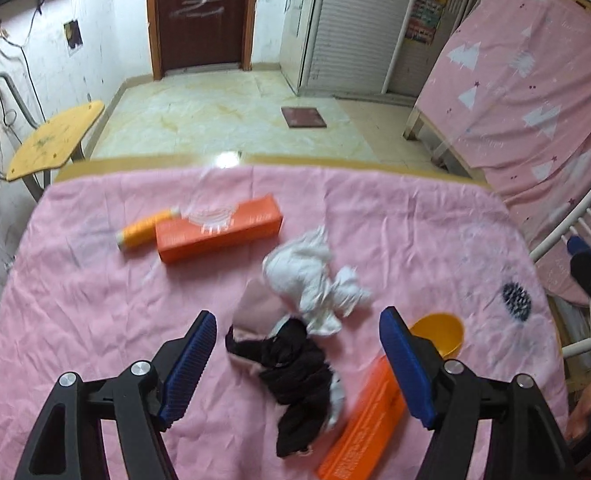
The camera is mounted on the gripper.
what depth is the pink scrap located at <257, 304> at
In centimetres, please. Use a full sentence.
From the lens, the pink scrap located at <257, 304> is about 15.0 cm away.
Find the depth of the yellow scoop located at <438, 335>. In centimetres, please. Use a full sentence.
Looking through the camera, the yellow scoop located at <438, 335> is about 17.1 cm away.
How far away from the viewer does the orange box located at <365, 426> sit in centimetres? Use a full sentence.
The camera sees the orange box located at <365, 426> at a depth of 12.2 cm.
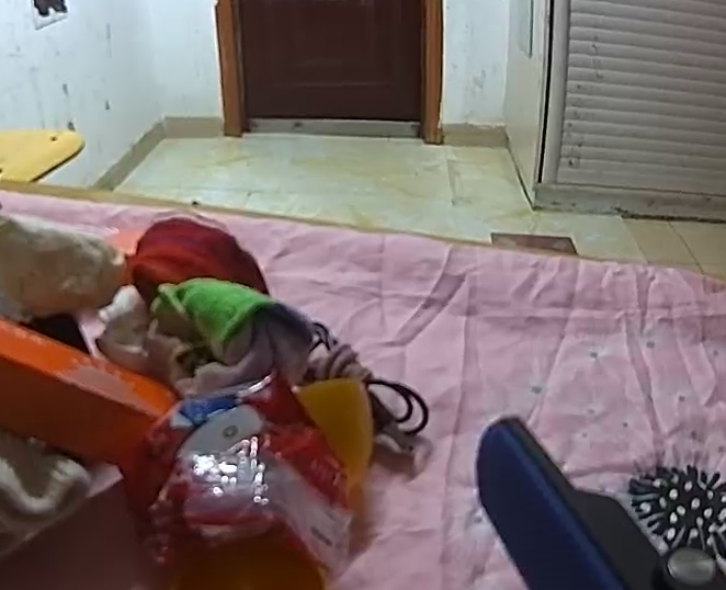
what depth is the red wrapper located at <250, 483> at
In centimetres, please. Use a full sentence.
From the lens, the red wrapper located at <250, 483> is about 16.9 cm away.
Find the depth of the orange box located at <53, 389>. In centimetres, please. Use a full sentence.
Looking through the camera, the orange box located at <53, 389> is about 17.6 cm away.
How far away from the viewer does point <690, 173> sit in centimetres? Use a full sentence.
The camera sees point <690, 173> at a depth of 212.3 cm.
